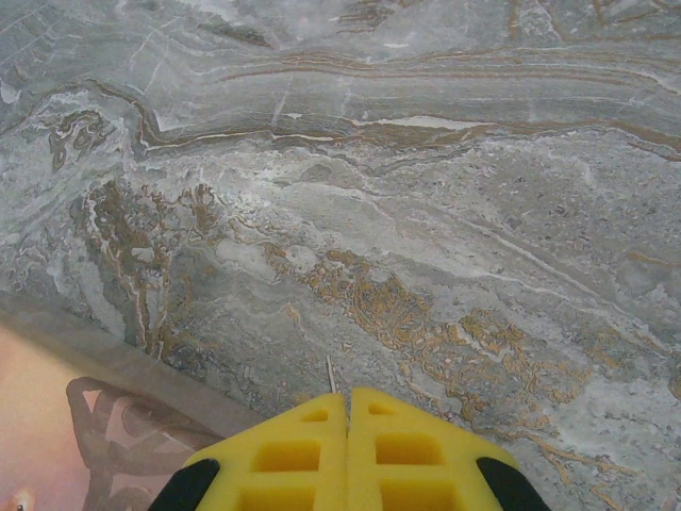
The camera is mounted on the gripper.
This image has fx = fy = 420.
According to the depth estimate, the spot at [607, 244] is 6.7 inches from the camera.
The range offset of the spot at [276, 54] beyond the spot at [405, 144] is 1.9 inches.
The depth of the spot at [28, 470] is 7.3 inches.
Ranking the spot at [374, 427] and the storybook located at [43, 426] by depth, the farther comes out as the storybook located at [43, 426].
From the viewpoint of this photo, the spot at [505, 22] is 8.8 inches away.
